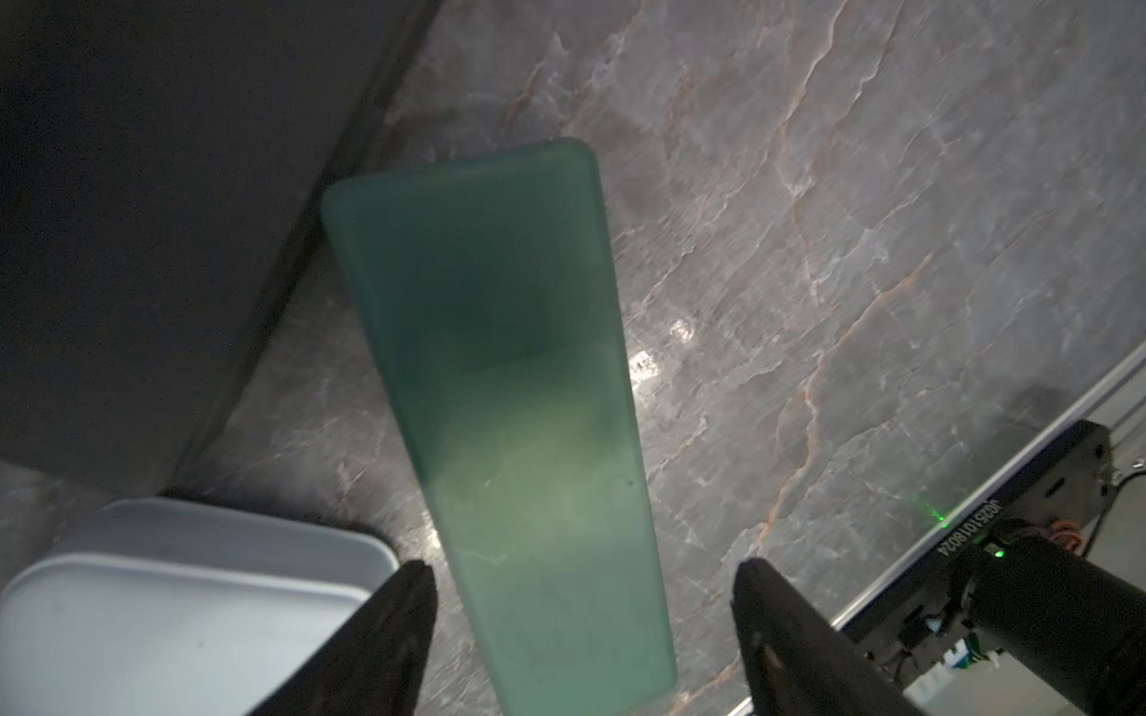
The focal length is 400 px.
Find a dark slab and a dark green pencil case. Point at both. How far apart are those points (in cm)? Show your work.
Dark slab: at (154, 217), depth ≈ 9.1 cm
Dark green pencil case: at (496, 372), depth ≈ 11.3 cm
Offset in the image plane ≈ 8.1 cm
Depth offset = 11.3 - 9.1 = 2.2 cm
Distance = √(offset in the image plane² + depth offset²) = √(8.1² + 2.2²) = 8.4 cm
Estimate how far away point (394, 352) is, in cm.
10.5
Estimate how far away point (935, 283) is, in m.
0.180
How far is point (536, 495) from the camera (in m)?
0.124
